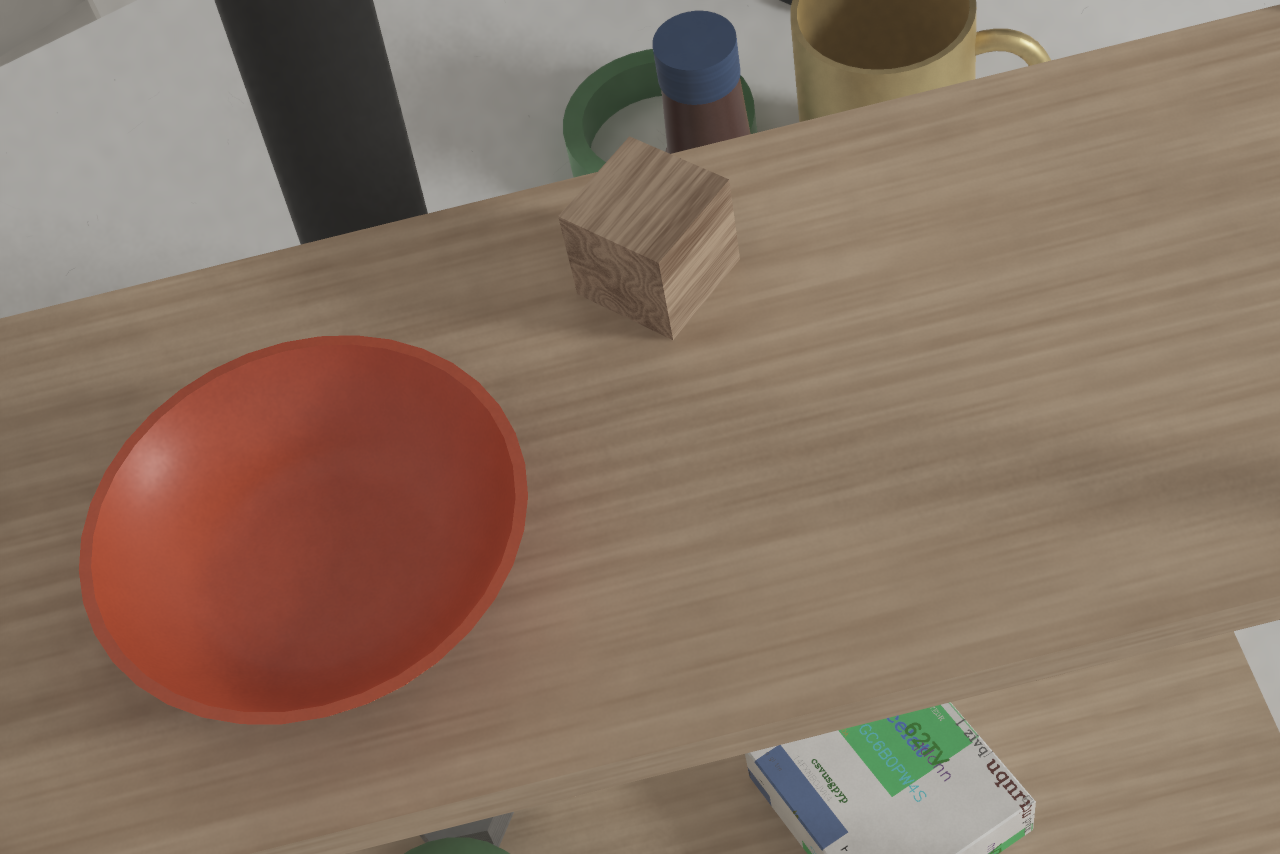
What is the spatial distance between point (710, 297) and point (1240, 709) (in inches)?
13.60

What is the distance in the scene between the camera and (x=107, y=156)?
3.323 feet

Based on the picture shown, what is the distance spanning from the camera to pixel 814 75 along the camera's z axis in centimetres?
84.0

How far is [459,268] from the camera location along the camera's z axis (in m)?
0.52

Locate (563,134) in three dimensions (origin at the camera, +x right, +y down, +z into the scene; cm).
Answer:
(-3.8, -14.5, 94.5)

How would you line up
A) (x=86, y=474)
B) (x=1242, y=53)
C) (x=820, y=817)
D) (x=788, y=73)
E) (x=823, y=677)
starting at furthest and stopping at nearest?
(x=788, y=73) → (x=820, y=817) → (x=1242, y=53) → (x=86, y=474) → (x=823, y=677)

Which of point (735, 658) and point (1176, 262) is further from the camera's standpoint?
point (1176, 262)

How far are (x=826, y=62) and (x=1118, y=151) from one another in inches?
12.73

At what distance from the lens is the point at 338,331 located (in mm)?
517

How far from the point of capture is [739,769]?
2.461 feet

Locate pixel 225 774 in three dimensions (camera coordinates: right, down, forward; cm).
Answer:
(-9.6, 8.1, 44.4)

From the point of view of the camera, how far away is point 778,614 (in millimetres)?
449

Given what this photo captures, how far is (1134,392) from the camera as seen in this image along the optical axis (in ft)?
1.55

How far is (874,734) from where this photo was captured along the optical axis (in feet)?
2.37

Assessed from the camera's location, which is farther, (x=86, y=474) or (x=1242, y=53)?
(x=1242, y=53)

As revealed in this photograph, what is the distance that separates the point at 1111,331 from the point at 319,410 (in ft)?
0.67

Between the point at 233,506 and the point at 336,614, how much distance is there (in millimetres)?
44
